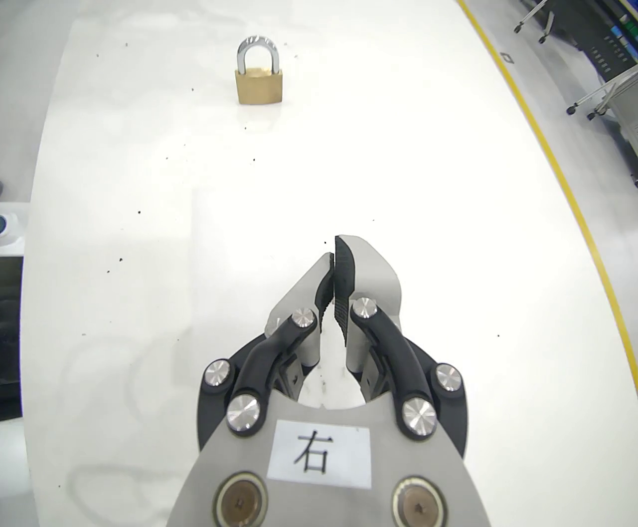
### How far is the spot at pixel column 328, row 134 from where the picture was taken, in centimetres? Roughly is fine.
~25 centimetres

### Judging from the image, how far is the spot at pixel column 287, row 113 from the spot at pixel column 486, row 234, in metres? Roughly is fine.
~0.25 metres

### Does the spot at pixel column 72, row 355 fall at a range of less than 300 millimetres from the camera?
yes

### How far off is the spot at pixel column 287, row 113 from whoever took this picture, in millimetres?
~251 millimetres

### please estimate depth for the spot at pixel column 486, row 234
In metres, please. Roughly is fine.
~0.25 metres

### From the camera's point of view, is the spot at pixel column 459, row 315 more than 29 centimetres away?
no

